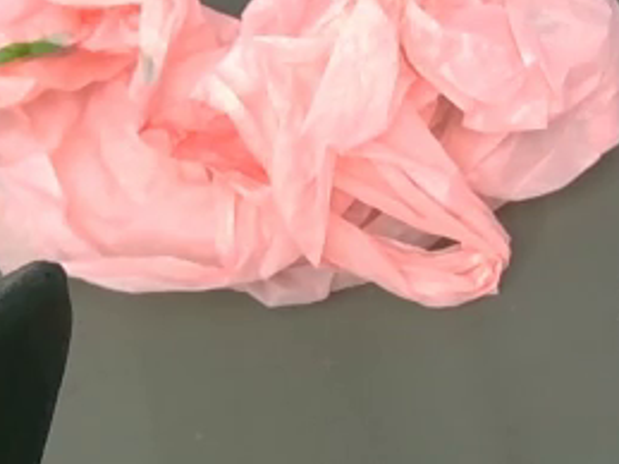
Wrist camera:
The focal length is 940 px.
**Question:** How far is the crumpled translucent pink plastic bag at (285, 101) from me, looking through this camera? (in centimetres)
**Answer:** Approximately 34.8 centimetres

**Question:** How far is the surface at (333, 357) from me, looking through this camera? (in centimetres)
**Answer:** Approximately 41.4 centimetres

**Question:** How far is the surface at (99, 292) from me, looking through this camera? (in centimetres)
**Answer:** Approximately 46.5 centimetres

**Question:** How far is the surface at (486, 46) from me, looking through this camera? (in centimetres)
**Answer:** Approximately 34.7 centimetres

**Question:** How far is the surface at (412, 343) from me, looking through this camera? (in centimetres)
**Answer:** Approximately 40.4 centimetres

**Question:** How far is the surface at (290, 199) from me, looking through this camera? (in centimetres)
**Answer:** Approximately 35.5 centimetres

